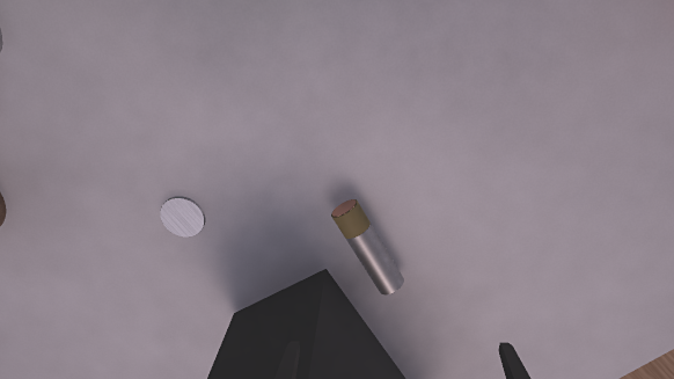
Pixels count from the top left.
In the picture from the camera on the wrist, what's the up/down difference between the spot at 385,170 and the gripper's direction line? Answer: 26 mm up
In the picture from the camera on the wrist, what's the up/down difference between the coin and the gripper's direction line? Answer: 2 mm up
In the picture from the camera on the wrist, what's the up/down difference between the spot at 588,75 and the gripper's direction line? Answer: 69 mm up
